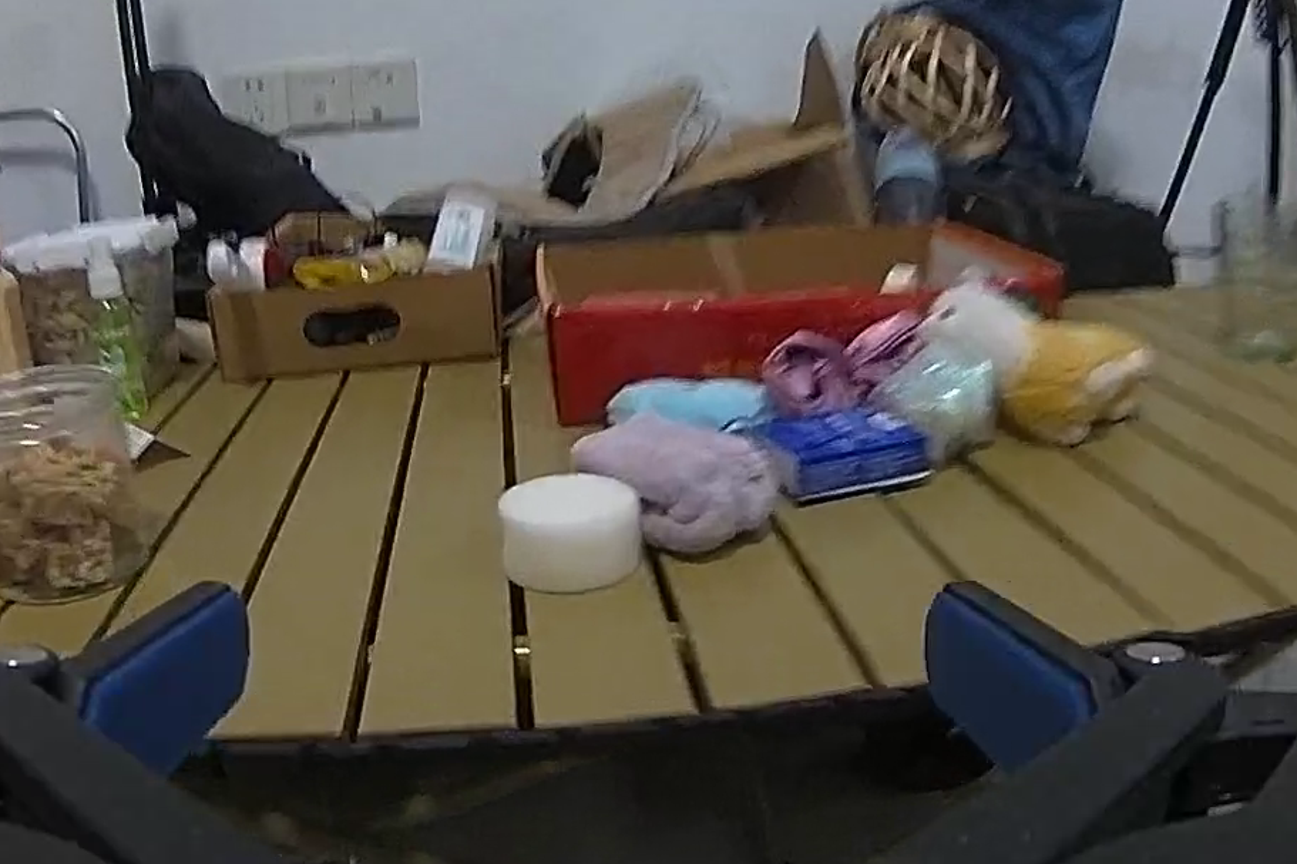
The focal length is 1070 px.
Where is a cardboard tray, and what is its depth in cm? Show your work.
Location: (353, 319)
Endpoints: (214, 336), (499, 312)
Size in pixels = sqrt((499 - 214)^2 + (336 - 312)^2) = 286 px
Physical size: about 21.5 cm
Depth = focal length * physical size / size in pixels = 1070 * 21.5 / 286 = 80.4 cm
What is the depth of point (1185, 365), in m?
0.646
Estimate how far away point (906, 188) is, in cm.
101.1
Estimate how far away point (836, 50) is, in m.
1.365
